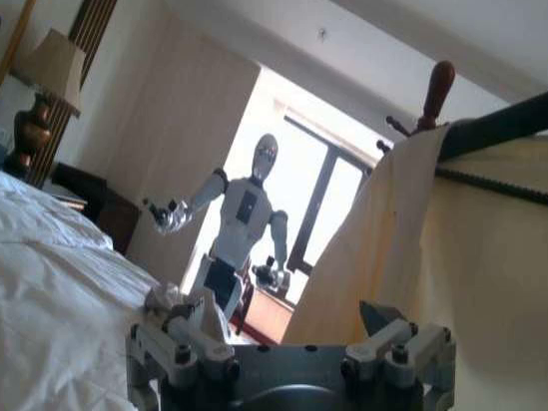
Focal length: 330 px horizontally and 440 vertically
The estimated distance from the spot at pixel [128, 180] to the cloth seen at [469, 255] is 3.61 metres.
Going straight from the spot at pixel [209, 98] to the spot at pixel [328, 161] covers 1.91 metres.
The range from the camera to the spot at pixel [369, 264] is 0.43 metres.
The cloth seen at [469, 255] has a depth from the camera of 0.38 metres.
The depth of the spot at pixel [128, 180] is 3.49 metres.
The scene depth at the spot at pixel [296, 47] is 3.37 metres.
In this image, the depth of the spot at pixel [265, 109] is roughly 4.36 metres.
